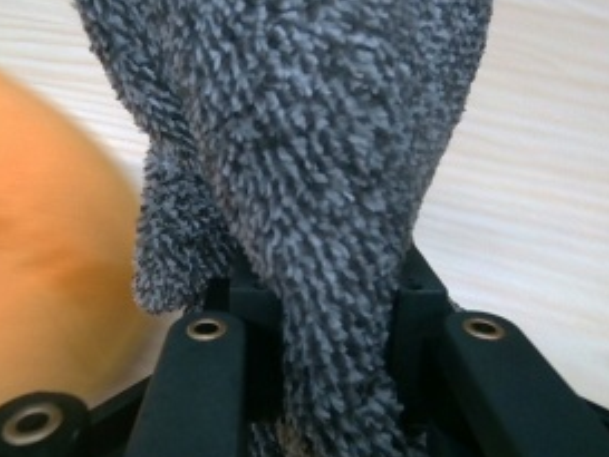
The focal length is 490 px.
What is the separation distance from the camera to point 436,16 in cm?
7.6

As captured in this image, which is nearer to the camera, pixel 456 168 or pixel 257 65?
pixel 257 65

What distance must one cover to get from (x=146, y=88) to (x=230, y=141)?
22 mm

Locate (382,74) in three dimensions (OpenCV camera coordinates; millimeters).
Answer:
(11, -22, 70)

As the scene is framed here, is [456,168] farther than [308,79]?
Yes

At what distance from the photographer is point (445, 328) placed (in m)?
0.074

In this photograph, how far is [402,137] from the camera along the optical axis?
0.242 feet

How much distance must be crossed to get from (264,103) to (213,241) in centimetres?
3.2

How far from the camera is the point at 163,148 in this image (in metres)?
0.087

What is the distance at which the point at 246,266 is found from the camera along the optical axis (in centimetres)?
8.2

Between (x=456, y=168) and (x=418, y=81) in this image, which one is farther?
(x=456, y=168)

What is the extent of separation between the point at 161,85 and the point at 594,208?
23.7 cm

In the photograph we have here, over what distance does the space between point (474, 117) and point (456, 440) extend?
0.778 feet

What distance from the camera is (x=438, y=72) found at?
78 millimetres

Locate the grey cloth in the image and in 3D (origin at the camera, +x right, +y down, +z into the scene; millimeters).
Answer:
[315,143], at (1, -12, 69)

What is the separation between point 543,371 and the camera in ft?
0.211

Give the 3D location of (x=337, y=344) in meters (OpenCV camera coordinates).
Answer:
(0.005, 0.017, 0.073)

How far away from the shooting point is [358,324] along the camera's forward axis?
74 millimetres
